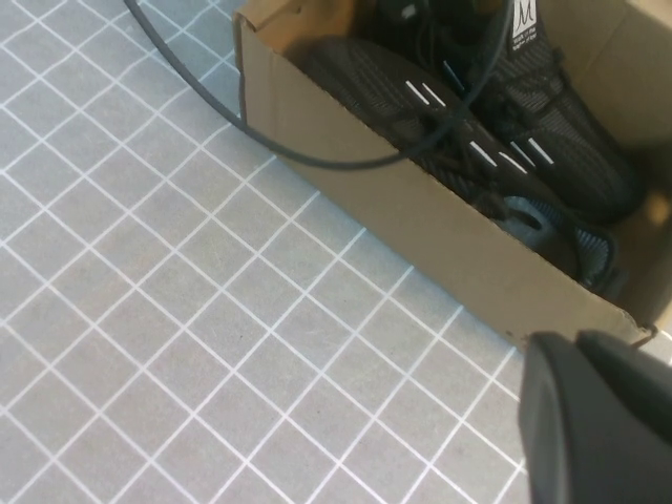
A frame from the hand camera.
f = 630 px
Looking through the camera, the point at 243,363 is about 449 mm away.
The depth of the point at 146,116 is 524 mm.
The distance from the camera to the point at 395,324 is 471 mm.
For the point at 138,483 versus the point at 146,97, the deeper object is the point at 146,97.
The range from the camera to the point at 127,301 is 460 mm.
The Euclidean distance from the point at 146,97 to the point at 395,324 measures 281 mm.
